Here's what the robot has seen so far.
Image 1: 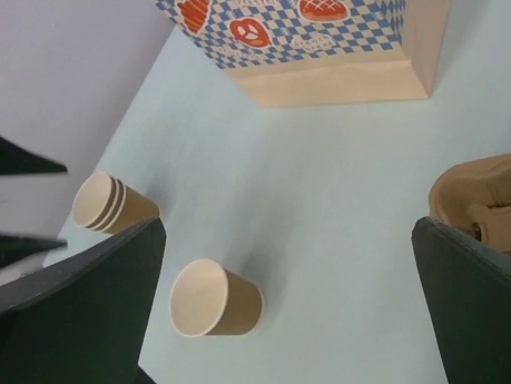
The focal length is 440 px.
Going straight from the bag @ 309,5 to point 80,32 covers 25 in.
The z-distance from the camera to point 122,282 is 5 in.
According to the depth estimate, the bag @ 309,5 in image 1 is 17 in from the camera.
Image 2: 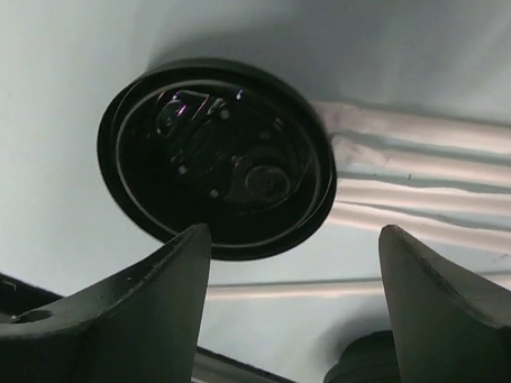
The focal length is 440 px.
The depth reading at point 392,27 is 6 in.
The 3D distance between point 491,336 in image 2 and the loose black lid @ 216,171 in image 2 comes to 5 in.
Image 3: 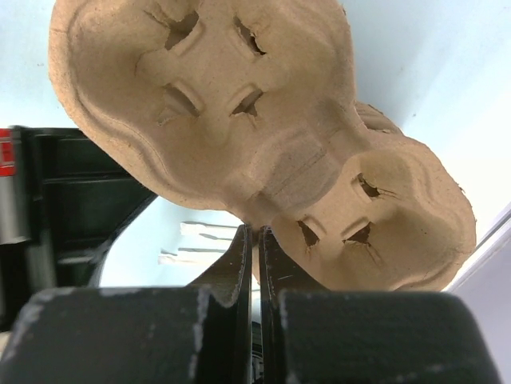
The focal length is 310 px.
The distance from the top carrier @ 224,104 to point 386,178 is 4 in.
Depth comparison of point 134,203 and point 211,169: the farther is point 134,203.
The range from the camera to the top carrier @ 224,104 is 6 in.
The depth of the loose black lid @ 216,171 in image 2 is 7 in.
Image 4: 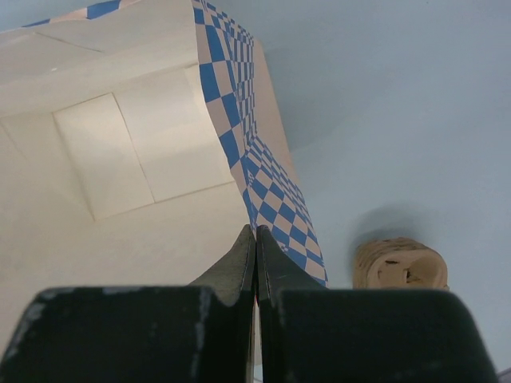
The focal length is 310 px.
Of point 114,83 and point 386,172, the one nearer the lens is point 114,83.
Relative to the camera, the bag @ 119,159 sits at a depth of 16 in.
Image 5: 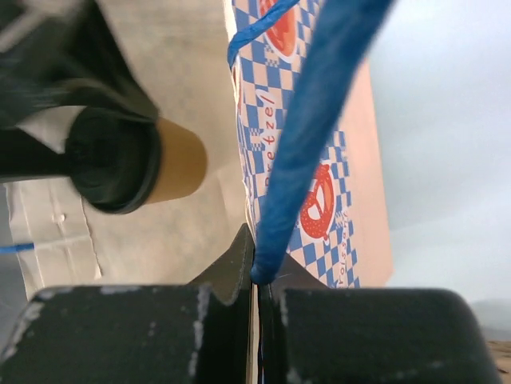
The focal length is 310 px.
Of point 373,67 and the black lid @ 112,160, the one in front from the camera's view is the black lid @ 112,160.
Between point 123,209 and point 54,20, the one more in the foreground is point 54,20.
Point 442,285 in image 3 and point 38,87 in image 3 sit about 14 in from each other.
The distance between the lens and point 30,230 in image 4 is 13 in.
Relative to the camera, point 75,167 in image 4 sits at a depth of 16 in.
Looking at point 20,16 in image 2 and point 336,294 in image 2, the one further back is point 336,294 in image 2.
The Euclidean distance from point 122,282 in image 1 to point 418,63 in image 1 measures 18 in.
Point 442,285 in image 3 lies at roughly 6 in from the camera.
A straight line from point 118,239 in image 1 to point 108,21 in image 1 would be 36 in long.
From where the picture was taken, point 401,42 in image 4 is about 17 in away.
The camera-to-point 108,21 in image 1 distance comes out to 36 in.
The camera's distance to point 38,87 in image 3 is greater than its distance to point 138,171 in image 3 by 6 in.
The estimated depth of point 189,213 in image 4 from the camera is 15 in.
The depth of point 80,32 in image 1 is 35 in.
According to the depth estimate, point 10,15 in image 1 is 32 in from the camera.
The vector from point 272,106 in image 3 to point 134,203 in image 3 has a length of 4 in.
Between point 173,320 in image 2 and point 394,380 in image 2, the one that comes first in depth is point 173,320 in image 2.
